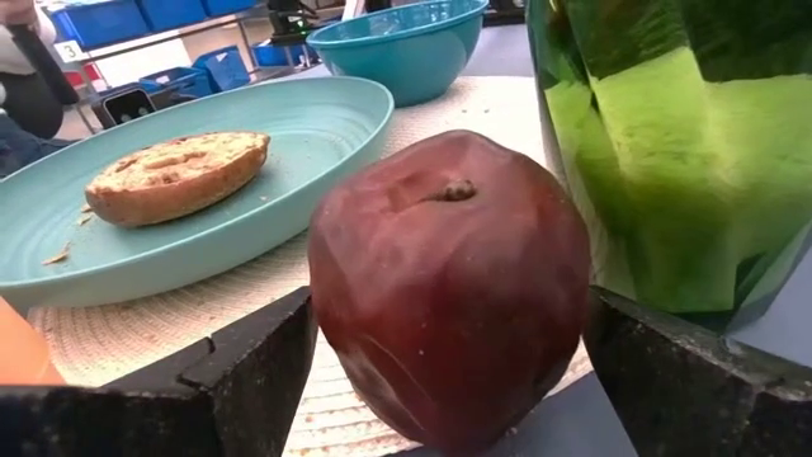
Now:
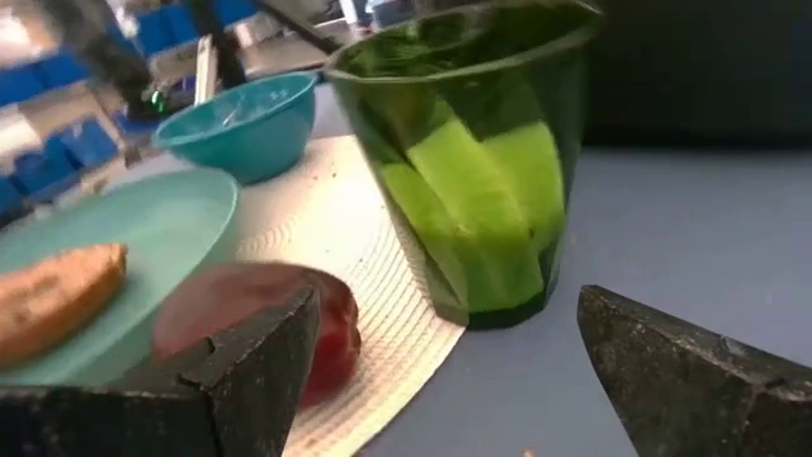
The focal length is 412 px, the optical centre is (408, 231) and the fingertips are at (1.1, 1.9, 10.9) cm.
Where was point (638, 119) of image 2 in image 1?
out of view
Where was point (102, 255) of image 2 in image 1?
[246, 142]
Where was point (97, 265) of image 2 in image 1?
[241, 149]
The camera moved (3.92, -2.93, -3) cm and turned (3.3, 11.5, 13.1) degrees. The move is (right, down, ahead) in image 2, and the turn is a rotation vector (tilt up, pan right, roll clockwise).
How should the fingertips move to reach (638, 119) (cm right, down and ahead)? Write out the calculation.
Same point in image 1: out of view, so can't triangulate
Estimated depth ≈ 24.0 cm
Right of the camera = (x - centre x) × depth / focal length = (638 - 408) × 24.0 / 412 = 13.4 cm
Down from the camera = (y - centre y) × depth / focal length = (119 - 231) × 24.0 / 412 = -6.5 cm
From the fingertips = (right, down, depth) - fingertips = (13.4, -6.5, 24.0) - (1.1, 1.9, 10.9) = (12.3, -8.4, 13.1) cm
Between the fingers? no
